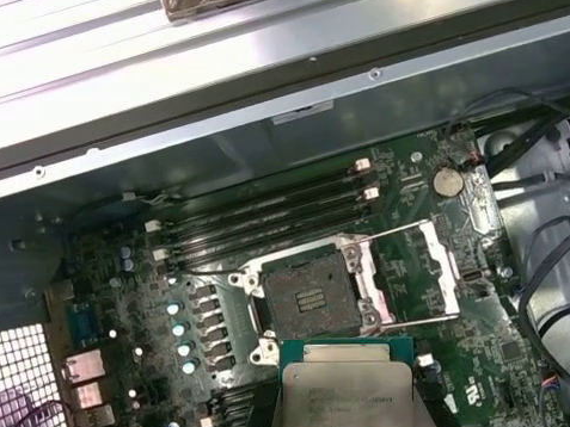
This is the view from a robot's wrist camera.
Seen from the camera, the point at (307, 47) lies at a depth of 0.37 metres.
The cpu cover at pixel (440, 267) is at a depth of 0.31 metres.
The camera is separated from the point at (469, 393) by 0.31 metres.
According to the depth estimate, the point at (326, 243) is 0.33 metres from the camera.
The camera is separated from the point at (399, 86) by 0.22 metres.
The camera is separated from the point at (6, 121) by 0.38 metres.
